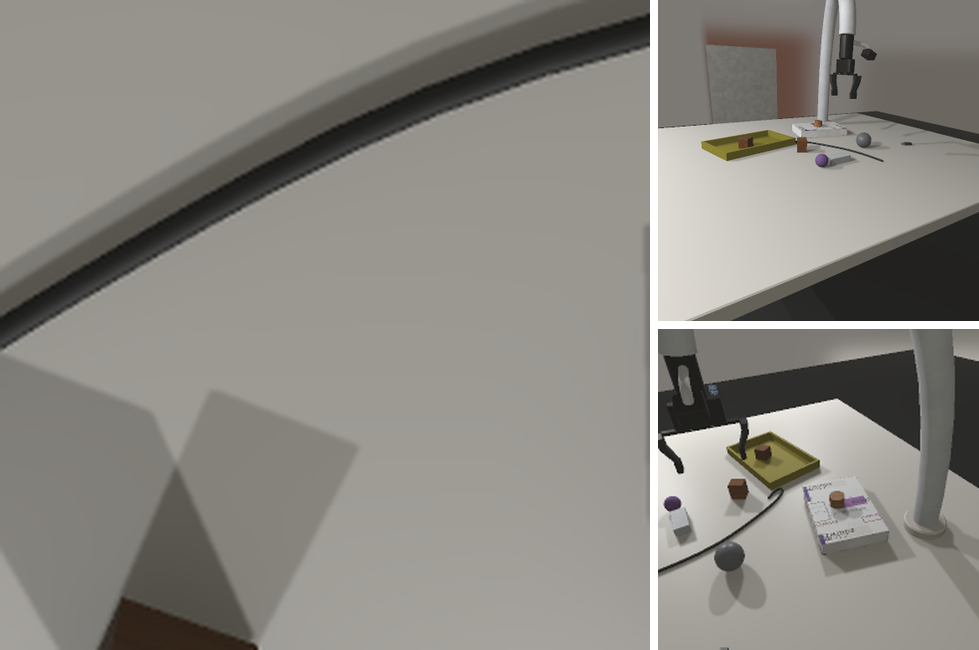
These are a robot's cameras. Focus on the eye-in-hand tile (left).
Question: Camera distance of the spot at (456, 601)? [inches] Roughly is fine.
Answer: ~14 inches

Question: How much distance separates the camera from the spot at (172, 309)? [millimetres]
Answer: ~333 millimetres

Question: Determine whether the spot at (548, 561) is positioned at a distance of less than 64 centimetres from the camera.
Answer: Yes

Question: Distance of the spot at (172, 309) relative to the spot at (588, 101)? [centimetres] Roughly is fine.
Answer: ~11 centimetres

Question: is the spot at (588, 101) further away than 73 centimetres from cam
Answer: No

